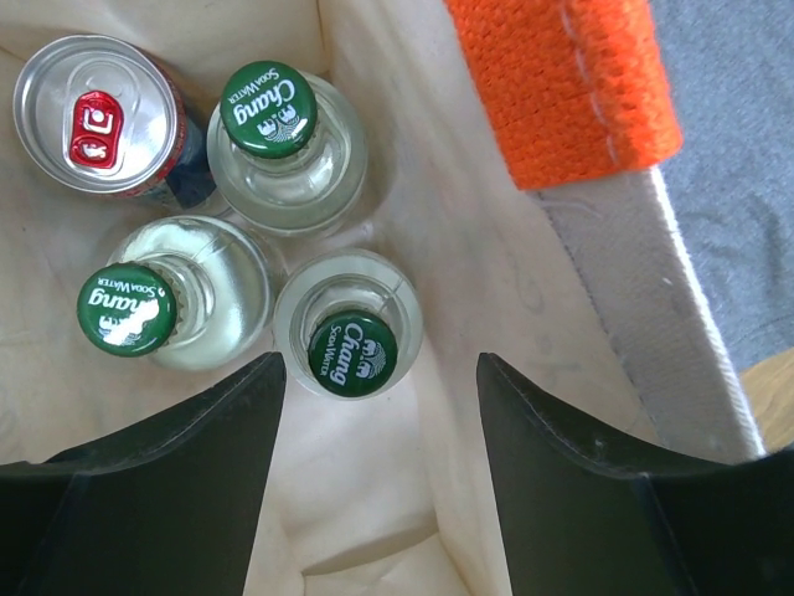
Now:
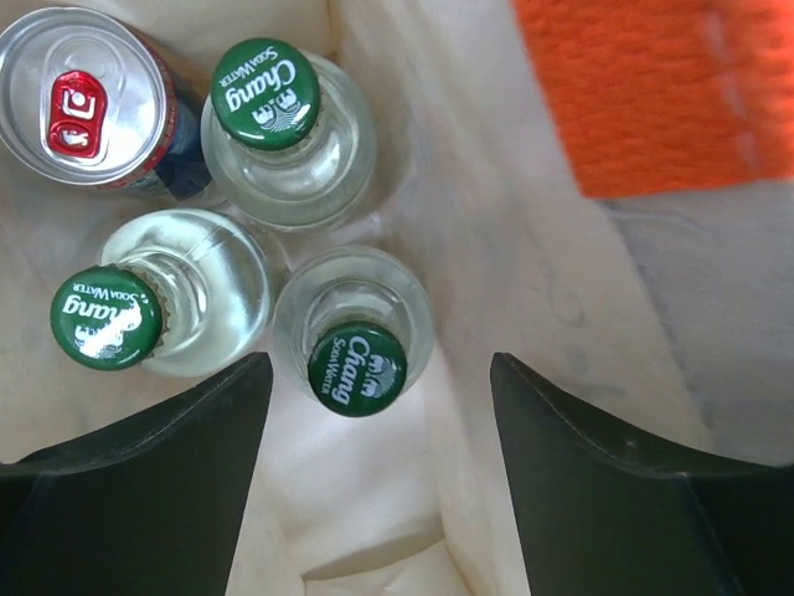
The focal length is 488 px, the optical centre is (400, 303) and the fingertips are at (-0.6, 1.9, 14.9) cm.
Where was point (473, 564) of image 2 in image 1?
[465, 554]
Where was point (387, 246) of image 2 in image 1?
[379, 249]
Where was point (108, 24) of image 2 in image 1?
[125, 49]
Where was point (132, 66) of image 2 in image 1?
[146, 86]
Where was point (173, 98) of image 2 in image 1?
[182, 115]
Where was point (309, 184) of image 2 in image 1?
[306, 191]
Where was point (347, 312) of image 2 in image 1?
[342, 305]
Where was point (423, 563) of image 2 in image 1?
[418, 554]
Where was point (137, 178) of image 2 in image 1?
[149, 186]
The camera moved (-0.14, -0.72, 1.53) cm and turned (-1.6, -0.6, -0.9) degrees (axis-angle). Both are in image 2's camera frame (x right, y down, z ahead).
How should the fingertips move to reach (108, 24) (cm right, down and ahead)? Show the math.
Same point in image 1: (125, 49)
Lens distortion: small
With the camera's turn undone = (125, 49) rotated by (1.6, 0.6, 0.9) degrees = (132, 29)
Parallax in x = 132 − 108 = 24 px
Pixels from centre = 132 − 400 = -268 px
Depth = (focal length × move right − pixels from centre × move ahead) / parallax = (488 × (-0.14) − (-268) × 1.53) / 24 = (-68.32 − (-410.04)) / 24 = 341.72 / 24 = 14.2 cm
Right of the camera ≈ -8.6 cm
Down from the camera ≈ -8.3 cm
From the fingertips = (right, down, depth) − fingertips = (-8.6, -8.3, 14.2) − (-0.6, 1.9, 14.9) = (-8.0, -10.2, -0.7) cm
Between the fingers? no
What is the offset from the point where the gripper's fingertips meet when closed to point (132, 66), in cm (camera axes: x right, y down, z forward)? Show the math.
Same point in image 1: (146, 86)
Lens distortion: small
With the camera's turn undone = (146, 86) rotated by (1.6, 0.6, 0.9) degrees = (153, 67)
Parallax in x = 153 − 132 = 21 px
Pixels from centre = 153 − 400 = -247 px
Depth = (focal length × move right − pixels from centre × move ahead) / parallax = (488 × (-0.14) − (-247) × 1.53) / 21 = (-68.32 − (-377.91)) / 21 = 309.59 / 21 = 14.7 cm
Right of the camera ≈ -8.2 cm
Down from the camera ≈ -7.3 cm
From the fingertips = (right, down, depth) − fingertips = (-8.2, -7.3, 14.7) − (-0.6, 1.9, 14.9) = (-7.6, -9.2, -0.2) cm
Between the fingers? no
